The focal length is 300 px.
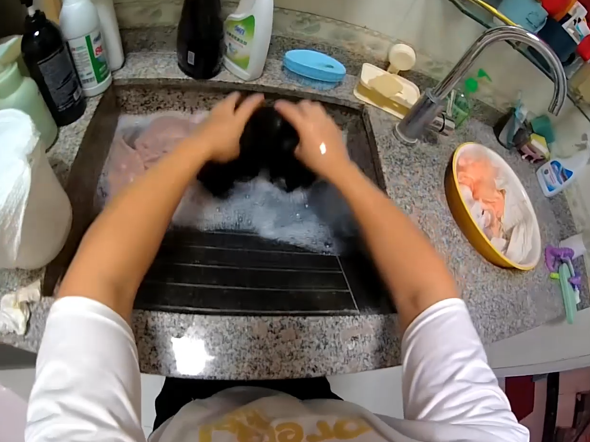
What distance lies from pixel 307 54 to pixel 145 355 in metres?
0.56

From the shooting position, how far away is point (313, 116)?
419mm

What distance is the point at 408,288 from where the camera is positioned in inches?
11.74

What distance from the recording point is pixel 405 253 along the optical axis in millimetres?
308

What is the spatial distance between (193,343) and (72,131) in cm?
38.4

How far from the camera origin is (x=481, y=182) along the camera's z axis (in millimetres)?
536

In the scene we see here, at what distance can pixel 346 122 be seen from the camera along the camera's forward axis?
2.005 feet

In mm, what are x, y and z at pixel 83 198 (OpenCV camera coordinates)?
(-354, -41, 401)

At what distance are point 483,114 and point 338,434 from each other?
834 mm

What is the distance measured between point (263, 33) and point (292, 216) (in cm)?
31.8

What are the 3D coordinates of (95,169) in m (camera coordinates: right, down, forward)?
(-0.359, -0.098, 0.438)

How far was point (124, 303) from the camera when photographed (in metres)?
0.21

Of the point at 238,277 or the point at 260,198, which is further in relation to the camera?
the point at 260,198

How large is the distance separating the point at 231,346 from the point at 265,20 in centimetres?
46.4

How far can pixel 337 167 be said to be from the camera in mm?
389

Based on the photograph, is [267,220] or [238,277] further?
[267,220]

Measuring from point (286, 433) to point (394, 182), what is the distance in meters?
0.41

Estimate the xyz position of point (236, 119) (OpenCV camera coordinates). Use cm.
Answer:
(-8.2, -14.6, 39.9)

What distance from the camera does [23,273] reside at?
259mm

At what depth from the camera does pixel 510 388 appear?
1211mm
